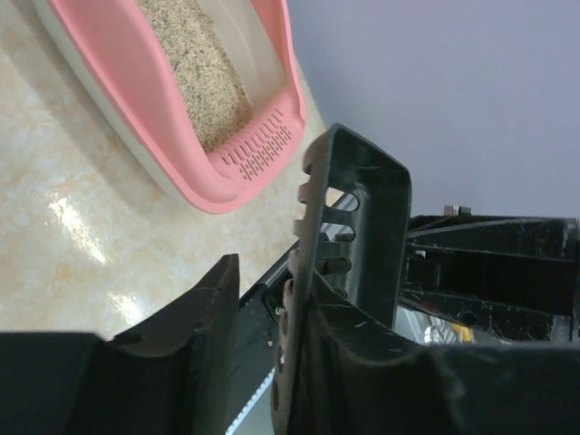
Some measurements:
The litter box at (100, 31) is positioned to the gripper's left.
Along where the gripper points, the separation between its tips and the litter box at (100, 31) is 28 centimeters.
